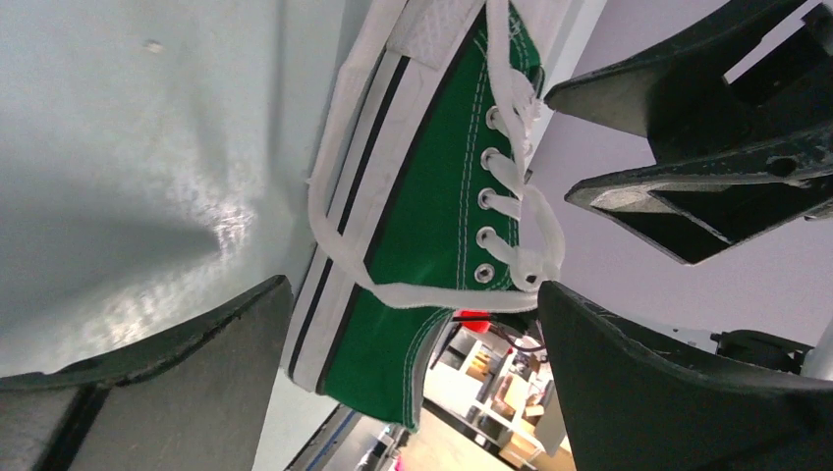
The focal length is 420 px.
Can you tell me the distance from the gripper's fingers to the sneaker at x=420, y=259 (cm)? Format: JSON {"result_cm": 3.6}
